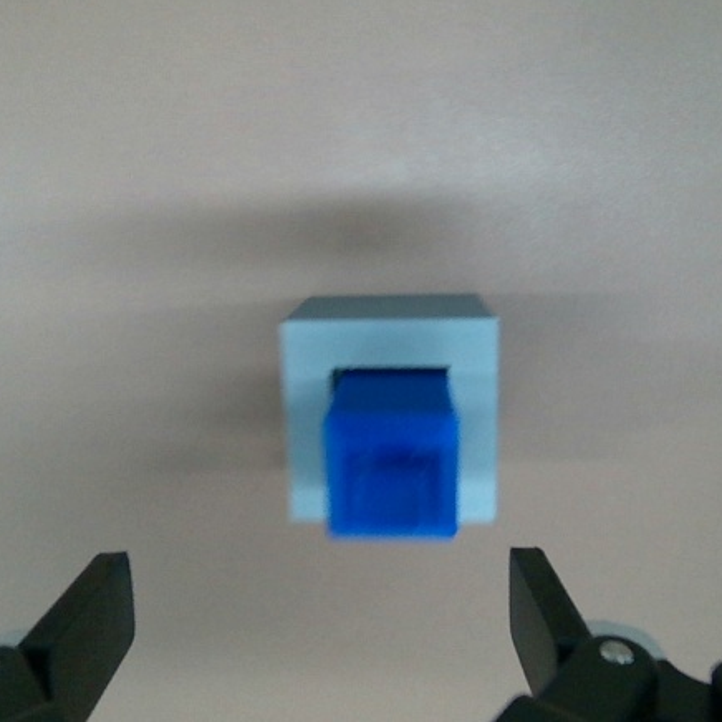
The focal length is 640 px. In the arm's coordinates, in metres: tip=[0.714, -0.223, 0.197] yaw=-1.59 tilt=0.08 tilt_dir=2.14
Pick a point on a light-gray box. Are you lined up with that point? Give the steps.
Light-gray box: at (393, 343)
Spot straight below the gripper: (352, 446)
Error right in the image ≈ 0.013 m
Error up in the image ≈ 0.024 m
Image right, in the arm's axes = (cos(yaw), sin(yaw)) = (cos(-1.59), sin(-1.59)) = (-0.019, -1.000)
Image up, in the arm's axes = (-sin(yaw), cos(yaw)) = (1.000, -0.019)
Move = error right · image right + error up · image up = 0.013 · (-0.019, -1.000) + 0.024 · (1.000, -0.019) = (0.024, -0.013) m
Target = tip + move = (0.714, -0.223) + (0.024, -0.013) = (0.738, -0.236) m
Length of the move = √(0.024² + (-0.013)²) = 0.027 m
Lined up (within 0.02 m)? 0.027 ≥ 0.02, so no
